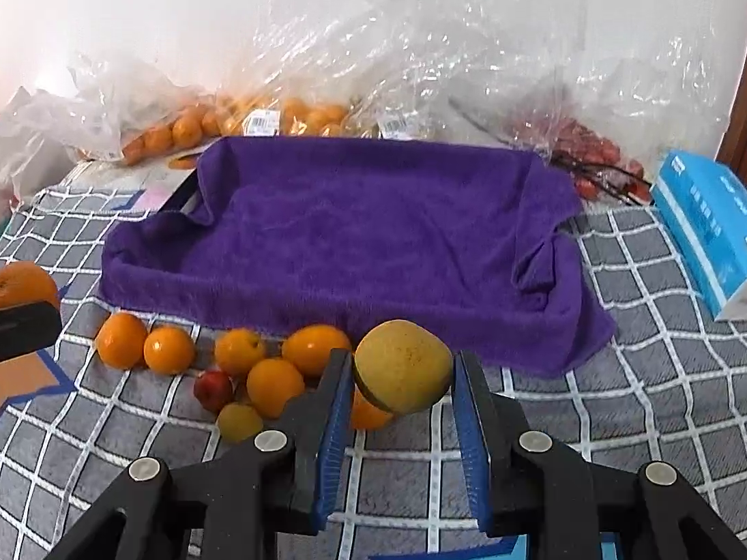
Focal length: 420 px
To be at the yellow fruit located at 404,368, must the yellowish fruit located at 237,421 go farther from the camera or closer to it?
Closer
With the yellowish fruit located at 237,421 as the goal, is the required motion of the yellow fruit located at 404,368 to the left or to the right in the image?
Left
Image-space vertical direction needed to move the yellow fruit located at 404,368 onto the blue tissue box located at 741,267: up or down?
Up
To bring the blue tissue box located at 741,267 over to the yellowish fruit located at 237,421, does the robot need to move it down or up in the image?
Down
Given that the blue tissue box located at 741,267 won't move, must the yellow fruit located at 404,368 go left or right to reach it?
Right
